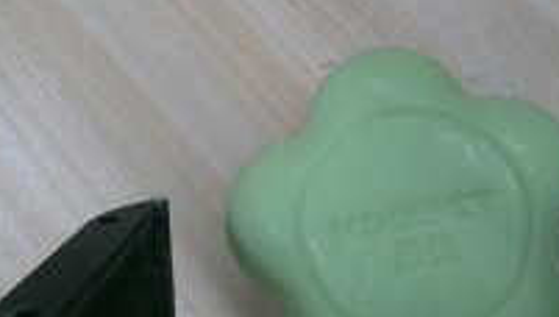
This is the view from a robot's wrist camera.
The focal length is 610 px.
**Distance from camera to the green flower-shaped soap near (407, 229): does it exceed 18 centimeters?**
No.

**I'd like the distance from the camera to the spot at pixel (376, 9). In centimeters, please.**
14.3

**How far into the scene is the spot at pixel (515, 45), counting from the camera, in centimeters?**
13.8

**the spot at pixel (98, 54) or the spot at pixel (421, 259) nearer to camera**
spot at pixel (421, 259)

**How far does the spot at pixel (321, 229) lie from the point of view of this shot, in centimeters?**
10.1

